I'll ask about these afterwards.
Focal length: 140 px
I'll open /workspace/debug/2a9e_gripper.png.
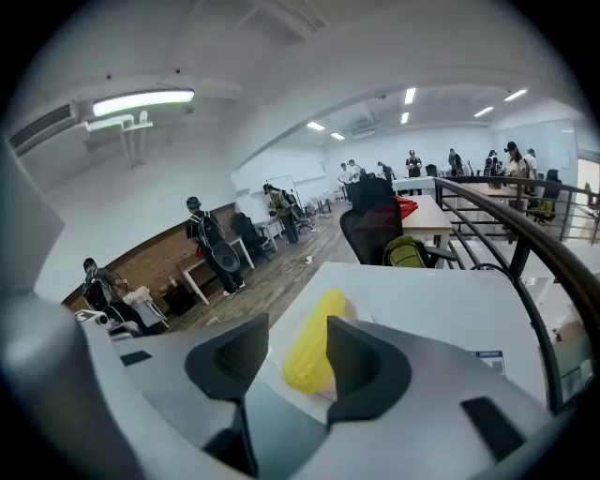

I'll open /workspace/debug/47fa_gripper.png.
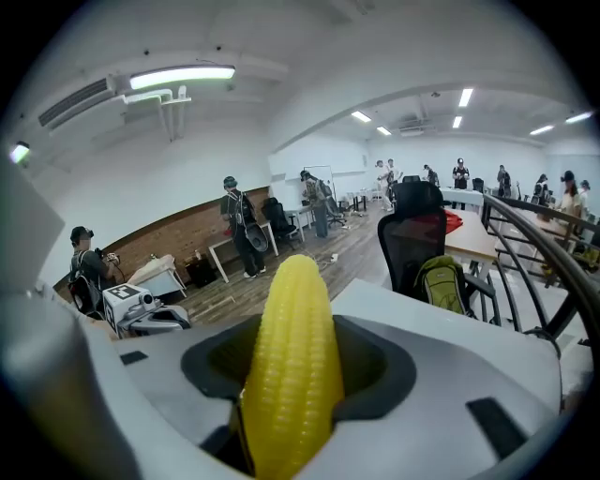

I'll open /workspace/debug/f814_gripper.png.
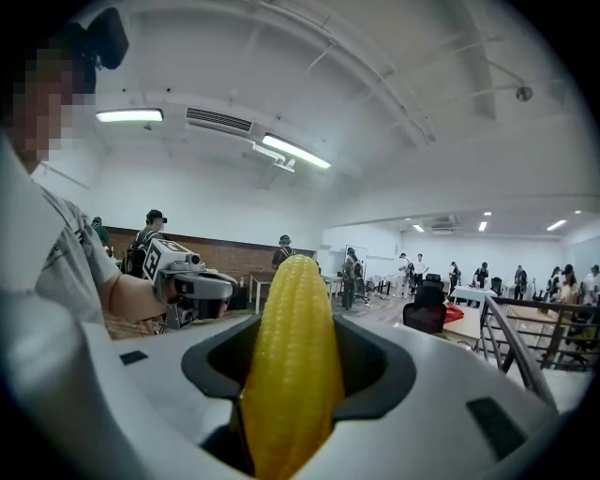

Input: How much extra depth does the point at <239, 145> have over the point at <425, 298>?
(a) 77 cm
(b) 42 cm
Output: (a)
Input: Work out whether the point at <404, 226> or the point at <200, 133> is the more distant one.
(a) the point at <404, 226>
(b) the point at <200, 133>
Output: (a)
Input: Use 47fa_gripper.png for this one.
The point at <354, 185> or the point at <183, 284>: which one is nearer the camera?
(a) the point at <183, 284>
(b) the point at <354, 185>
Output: (a)
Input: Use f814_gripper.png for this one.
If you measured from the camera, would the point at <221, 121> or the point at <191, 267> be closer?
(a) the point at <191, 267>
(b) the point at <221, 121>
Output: (a)
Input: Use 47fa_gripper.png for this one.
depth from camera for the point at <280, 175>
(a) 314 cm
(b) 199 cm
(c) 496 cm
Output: (a)
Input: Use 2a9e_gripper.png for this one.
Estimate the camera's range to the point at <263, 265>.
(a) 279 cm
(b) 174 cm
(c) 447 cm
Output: (a)
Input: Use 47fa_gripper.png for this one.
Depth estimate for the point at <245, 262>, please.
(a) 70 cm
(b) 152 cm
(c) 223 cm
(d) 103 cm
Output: (c)
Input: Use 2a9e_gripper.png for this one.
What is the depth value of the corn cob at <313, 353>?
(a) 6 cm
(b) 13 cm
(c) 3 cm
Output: (b)
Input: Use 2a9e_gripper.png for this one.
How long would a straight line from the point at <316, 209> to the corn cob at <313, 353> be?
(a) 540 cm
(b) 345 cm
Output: (a)
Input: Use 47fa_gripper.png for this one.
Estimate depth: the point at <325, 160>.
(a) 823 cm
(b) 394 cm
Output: (b)
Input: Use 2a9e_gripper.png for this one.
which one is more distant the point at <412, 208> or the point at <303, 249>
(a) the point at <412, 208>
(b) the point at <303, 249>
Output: (b)
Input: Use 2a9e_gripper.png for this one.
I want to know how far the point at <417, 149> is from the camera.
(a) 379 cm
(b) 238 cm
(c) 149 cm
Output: (a)
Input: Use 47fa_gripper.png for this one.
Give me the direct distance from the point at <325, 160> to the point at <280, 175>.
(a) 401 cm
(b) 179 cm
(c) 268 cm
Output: (b)
